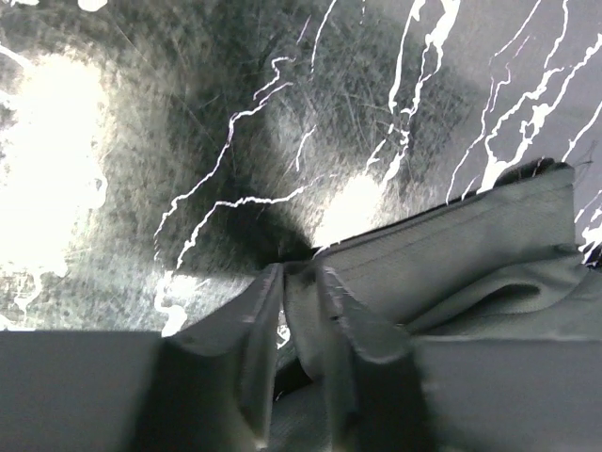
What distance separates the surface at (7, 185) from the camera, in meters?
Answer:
Roughly 0.11 m.
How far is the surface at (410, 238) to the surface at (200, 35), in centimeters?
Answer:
Roughly 11 cm.
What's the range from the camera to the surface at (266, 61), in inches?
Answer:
Roughly 5 in.
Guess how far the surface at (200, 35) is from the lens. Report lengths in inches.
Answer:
Roughly 4 in.
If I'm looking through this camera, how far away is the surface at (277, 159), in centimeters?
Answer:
Roughly 13 cm.
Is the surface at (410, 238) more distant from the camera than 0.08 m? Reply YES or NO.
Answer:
YES.
